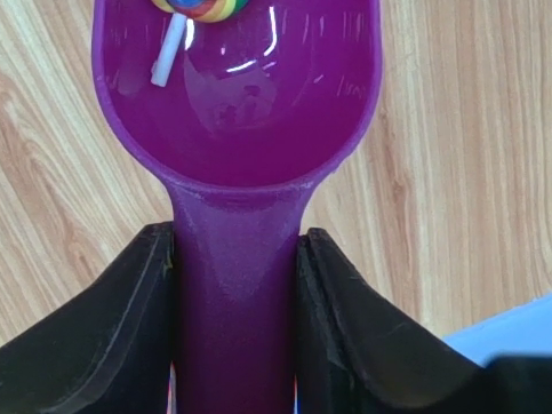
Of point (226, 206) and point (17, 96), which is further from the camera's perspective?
point (17, 96)

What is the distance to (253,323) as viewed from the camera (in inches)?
4.91

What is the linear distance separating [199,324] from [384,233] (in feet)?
1.146

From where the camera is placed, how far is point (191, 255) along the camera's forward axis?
0.406ft

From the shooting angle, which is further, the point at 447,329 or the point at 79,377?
the point at 447,329

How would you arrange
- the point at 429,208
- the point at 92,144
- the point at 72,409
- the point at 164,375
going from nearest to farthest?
the point at 72,409 < the point at 164,375 < the point at 92,144 < the point at 429,208

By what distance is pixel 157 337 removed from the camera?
107mm

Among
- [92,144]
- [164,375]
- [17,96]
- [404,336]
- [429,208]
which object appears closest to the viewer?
[404,336]

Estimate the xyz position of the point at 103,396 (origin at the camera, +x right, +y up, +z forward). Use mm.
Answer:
(-16, -17, 68)

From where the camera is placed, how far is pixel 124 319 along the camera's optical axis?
0.093 metres

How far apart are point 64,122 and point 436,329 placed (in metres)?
0.311

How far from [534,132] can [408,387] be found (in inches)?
16.29

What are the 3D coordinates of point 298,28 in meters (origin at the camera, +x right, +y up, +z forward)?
(0.004, 0.032, 0.129)

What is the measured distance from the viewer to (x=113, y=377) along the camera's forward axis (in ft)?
0.244

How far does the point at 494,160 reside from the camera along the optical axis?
1.503ft

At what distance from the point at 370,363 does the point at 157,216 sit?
0.331m

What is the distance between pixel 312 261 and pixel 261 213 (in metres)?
0.011

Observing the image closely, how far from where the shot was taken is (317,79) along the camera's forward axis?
128 mm

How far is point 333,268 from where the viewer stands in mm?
116

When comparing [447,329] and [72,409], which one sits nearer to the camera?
[72,409]

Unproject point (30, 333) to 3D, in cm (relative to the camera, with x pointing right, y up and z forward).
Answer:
(-3.0, -1.5, 8.9)

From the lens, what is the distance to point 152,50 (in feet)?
0.413
